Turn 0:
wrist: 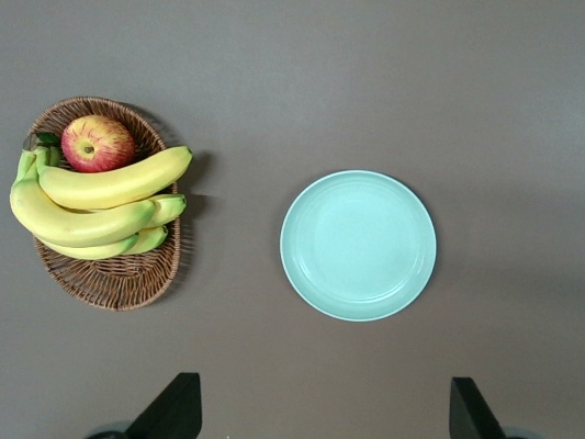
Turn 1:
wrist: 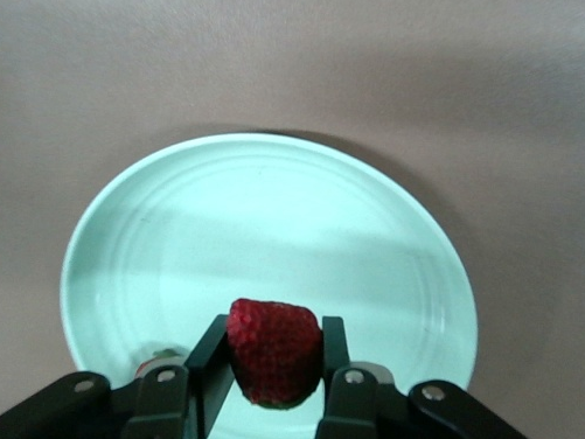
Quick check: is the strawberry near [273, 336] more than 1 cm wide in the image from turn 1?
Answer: yes
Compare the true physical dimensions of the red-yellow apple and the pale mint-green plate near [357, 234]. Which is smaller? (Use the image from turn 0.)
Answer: the red-yellow apple
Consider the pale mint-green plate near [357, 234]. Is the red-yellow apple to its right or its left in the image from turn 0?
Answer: left
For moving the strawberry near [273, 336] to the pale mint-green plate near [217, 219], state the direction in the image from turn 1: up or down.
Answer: up
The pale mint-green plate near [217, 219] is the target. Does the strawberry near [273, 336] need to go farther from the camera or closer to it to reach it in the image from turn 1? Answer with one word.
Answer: farther
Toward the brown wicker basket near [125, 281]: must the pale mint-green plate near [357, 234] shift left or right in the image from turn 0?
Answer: left
